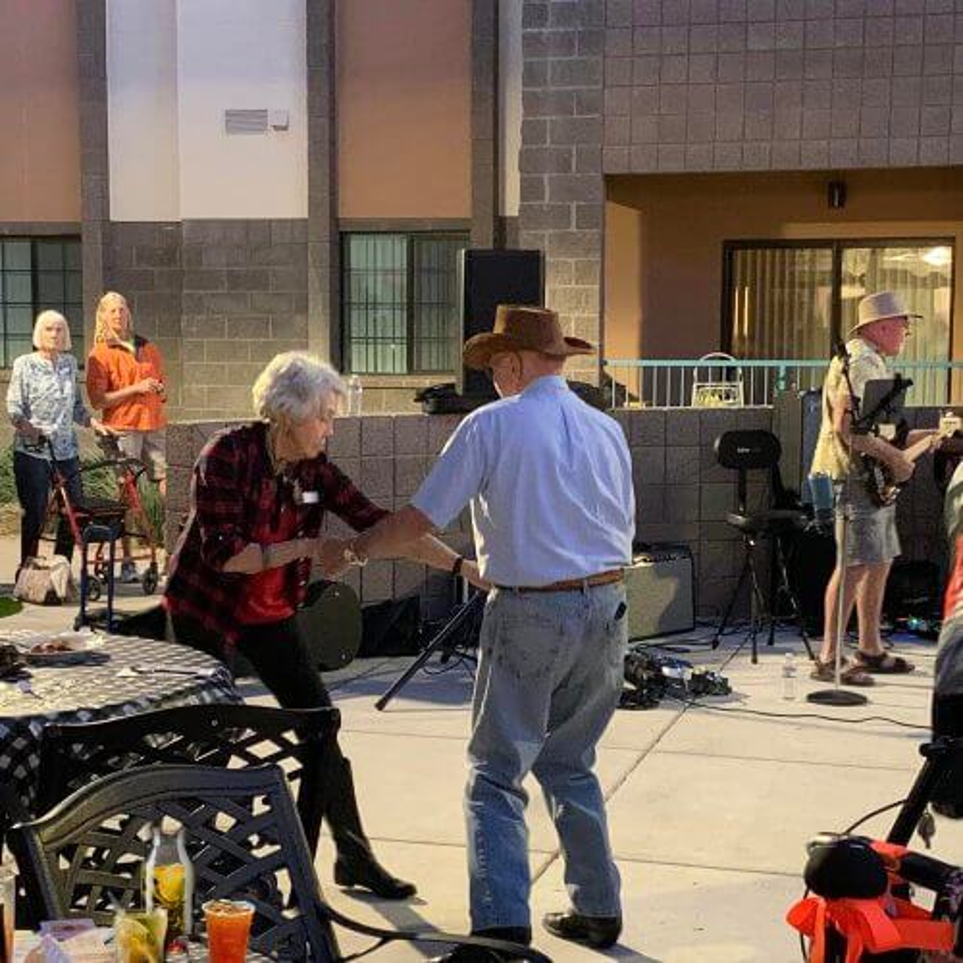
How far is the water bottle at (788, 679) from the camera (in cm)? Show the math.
Edges: (788, 652), (788, 700)
True size ≈ 23.9 cm
Size in the image = 700 - 652 = 48 px
Focal length ≈ 1660 px
Depth = focal length * true size / size in the image = 1660 * 23.9 / 48 = 826.5 cm
